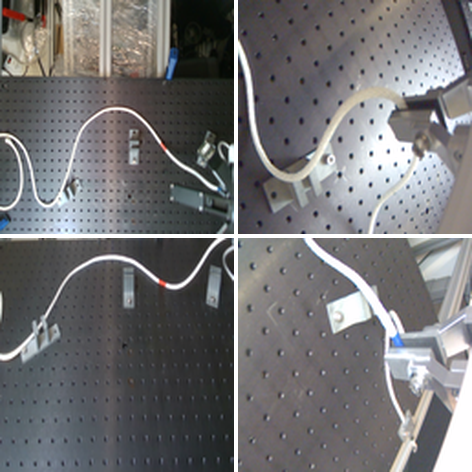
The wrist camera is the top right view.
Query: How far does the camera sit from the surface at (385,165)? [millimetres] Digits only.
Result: 297
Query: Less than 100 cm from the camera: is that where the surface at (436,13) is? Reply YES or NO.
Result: YES
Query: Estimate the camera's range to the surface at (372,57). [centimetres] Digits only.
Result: 28.4
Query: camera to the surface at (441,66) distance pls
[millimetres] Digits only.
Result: 400
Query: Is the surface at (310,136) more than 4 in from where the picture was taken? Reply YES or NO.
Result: YES
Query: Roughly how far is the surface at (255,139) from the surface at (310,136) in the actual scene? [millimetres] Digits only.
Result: 70
